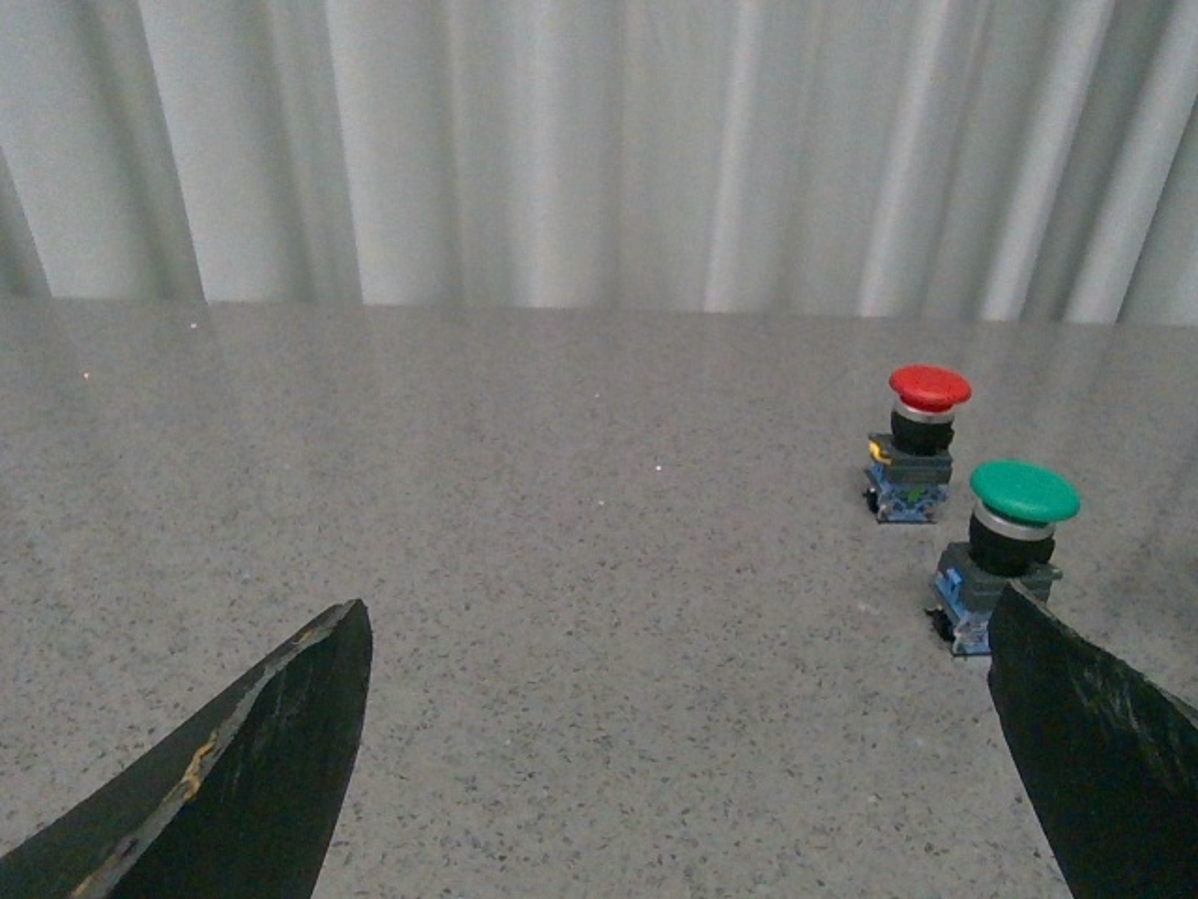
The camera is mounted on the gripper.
<question>Fingers open to 6 centimeters. Is the red-capped button at pixel column 929, row 388 too wide for them?
A. Yes
B. No</question>
<answer>B</answer>
<question>With the wrist camera held in place, toward which side should the green button at pixel column 1030, row 495 be moved to centre it horizontally in the image?
A. left
B. right</question>
<answer>A</answer>
